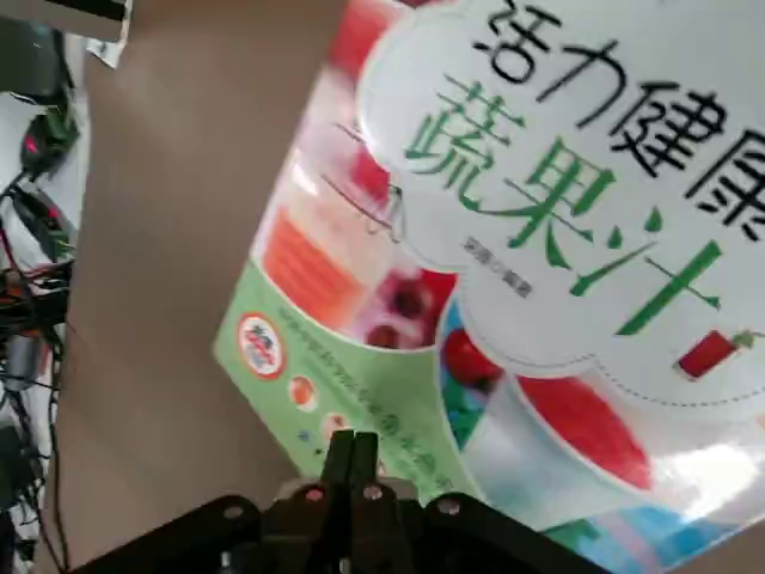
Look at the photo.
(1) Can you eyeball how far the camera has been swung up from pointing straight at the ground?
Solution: 36°.
